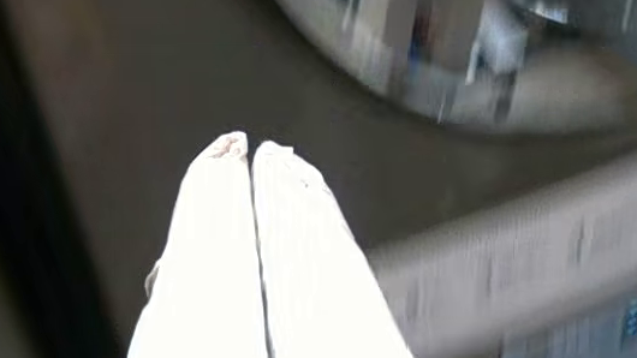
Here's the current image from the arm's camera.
Measured in 3D, the distance from the point at (x=496, y=27) to the point at (x=376, y=1) is 7.0 cm.
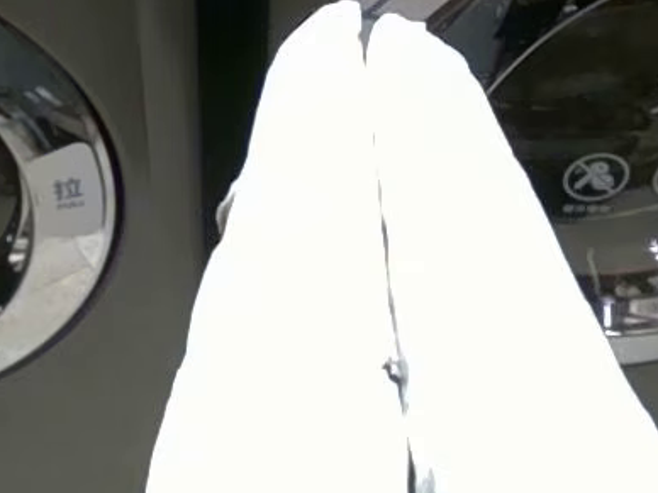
Measured in 3D, the distance from the point at (x=195, y=78) to the point at (x=228, y=129) is 7.4 cm.
